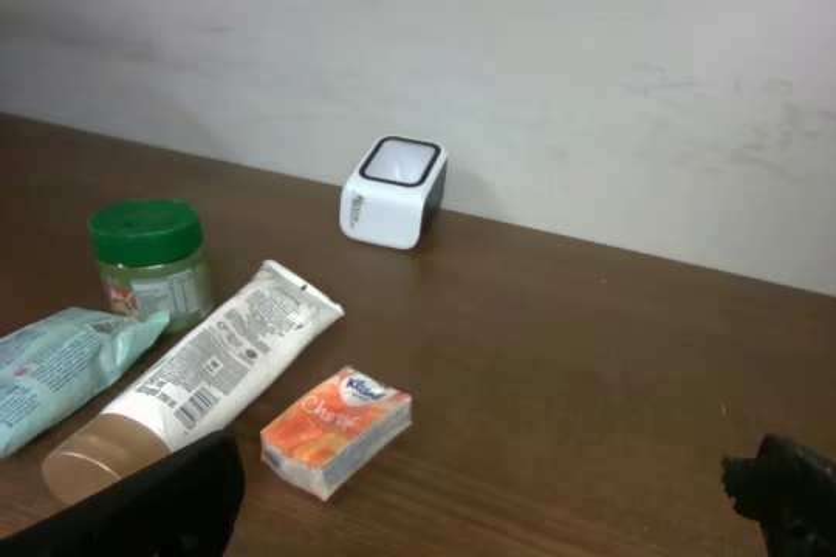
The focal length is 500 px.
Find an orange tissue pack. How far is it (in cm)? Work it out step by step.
Position in the image: (335, 427)
Edge pixels: (281, 475), (383, 385)
Size in the image = √((383 − 281)² + (475 − 385)²) = 136 px
Physical size ≈ 7.6 cm
Distance from the camera = focal length × physical size / size in the image = 500 × 7.6 / 136 = 27.9 cm
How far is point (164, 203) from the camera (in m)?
0.37
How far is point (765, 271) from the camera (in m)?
0.59
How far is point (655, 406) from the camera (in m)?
0.37
